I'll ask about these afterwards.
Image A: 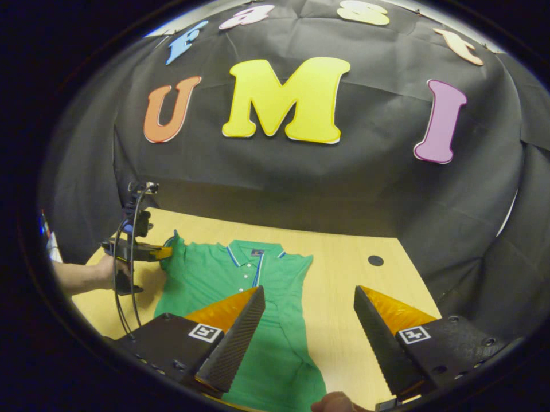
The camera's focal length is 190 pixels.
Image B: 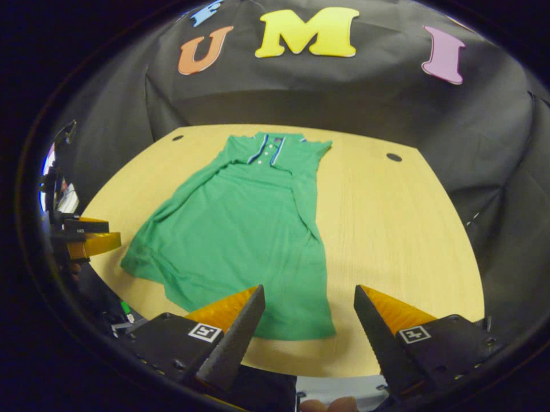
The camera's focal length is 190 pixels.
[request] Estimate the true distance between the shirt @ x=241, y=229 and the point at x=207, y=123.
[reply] 70.6 cm
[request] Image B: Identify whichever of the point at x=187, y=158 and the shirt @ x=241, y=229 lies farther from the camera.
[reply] That's the point at x=187, y=158.
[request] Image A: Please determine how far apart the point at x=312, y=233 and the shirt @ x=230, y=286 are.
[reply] I'd say 36.0 cm.
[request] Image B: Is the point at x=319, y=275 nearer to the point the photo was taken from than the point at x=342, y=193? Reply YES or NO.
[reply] YES
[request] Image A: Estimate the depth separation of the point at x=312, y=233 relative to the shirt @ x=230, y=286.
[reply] Around 23.7 cm, I think.
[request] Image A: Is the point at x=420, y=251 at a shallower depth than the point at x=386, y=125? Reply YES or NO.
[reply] NO
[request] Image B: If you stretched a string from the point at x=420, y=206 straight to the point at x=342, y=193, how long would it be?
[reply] I get 19.1 cm.
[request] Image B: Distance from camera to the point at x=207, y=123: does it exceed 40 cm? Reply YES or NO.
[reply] YES
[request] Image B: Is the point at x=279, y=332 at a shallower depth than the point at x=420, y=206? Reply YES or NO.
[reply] YES
